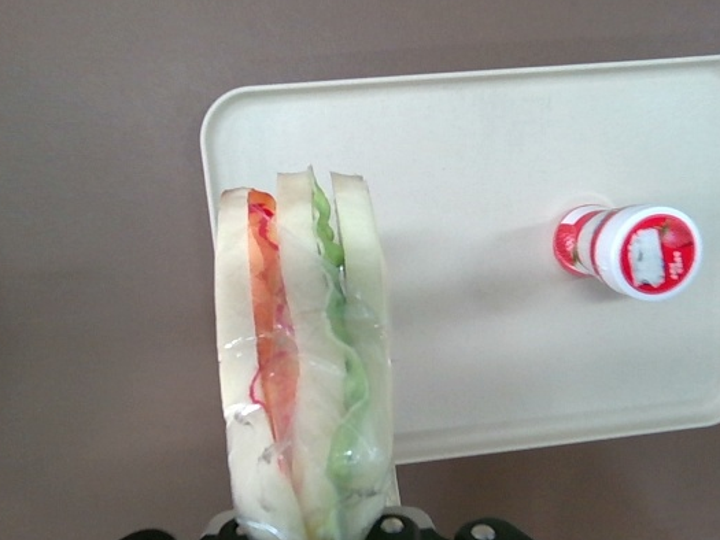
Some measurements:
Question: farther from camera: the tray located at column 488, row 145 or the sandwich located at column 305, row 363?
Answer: The tray.

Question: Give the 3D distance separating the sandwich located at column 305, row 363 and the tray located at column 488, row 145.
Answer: 26.8 cm.

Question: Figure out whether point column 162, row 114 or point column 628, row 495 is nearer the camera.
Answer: Point column 162, row 114.

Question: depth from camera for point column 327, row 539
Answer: 11.5 cm.

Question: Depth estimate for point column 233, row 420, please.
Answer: 12.9 cm.

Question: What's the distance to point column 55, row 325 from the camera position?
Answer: 35.2 cm.

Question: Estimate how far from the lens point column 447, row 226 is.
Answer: 36.4 cm.

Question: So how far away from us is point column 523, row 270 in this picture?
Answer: 37.3 cm.

